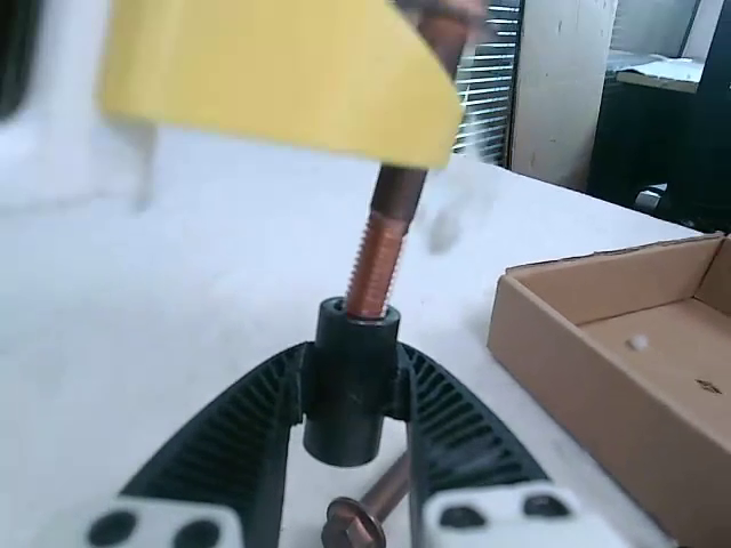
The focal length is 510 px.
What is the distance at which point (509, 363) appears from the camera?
240 mm

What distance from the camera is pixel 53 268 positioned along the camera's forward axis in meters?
0.32

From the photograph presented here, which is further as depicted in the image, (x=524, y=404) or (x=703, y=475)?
(x=524, y=404)

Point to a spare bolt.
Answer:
(363,513)

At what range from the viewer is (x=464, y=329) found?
0.28 m

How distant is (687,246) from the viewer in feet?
0.86

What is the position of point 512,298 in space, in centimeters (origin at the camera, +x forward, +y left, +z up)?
(21.9, -5.7, -1.0)

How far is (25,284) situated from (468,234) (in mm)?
292

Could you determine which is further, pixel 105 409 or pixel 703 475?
pixel 105 409

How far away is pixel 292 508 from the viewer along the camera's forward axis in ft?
0.60

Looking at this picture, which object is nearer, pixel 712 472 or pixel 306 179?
pixel 712 472

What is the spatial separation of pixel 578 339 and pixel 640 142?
5.054ft

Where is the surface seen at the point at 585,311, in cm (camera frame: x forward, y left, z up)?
(26.4, -10.6, -1.9)

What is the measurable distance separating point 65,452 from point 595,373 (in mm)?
201

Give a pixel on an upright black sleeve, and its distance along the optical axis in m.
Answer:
(350, 428), 0.120 m

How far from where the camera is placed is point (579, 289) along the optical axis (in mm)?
253

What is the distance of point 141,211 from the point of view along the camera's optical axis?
40.1 cm

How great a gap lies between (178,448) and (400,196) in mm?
64

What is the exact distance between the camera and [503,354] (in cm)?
24.4
